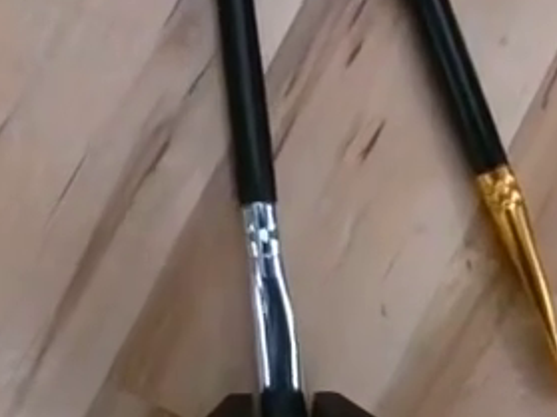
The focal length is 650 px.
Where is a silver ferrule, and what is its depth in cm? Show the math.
Pixel: (272, 308)
Endpoints: (262, 202), (281, 390)
Size in pixels = sqrt((281 - 262)^2 + (390 - 202)^2) = 189 px
True size: about 2.9 cm
Depth = focal length * true size / size in pixels = 650 * 2.9 / 189 = 10.0 cm
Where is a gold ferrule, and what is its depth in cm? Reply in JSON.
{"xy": [500, 184], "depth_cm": 10.3}
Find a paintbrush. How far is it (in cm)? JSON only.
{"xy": [478, 134], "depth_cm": 10.3}
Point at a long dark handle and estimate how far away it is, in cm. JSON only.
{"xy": [454, 64], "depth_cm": 10.1}
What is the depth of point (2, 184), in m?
0.098
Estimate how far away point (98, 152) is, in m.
0.100
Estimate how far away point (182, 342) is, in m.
0.104
